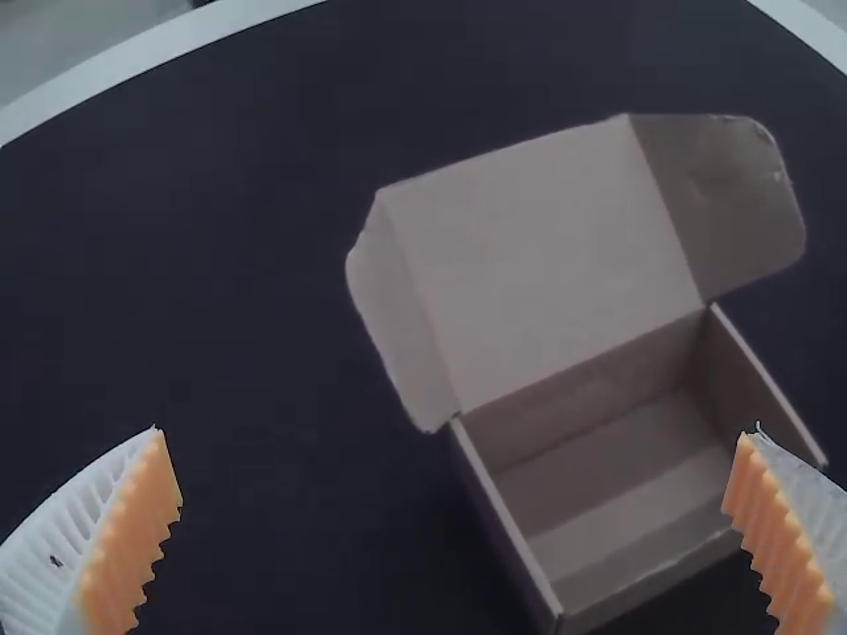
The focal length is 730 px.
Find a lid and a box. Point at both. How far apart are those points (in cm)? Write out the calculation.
Lid: pixel (512, 263), depth ≈ 39.2 cm
Box: pixel (534, 281), depth ≈ 39.4 cm
Gap across the image ≈ 1.5 cm
Depth gap = 39.4 - 39.2 = 0.2 cm
Straight-line distance = sqrt(gap across the image^2 + depth gap^2) = sqrt(1.5^2 + 0.2^2) = 1.5 cm
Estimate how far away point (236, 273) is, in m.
0.58
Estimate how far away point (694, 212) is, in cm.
39.8
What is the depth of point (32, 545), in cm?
9.6
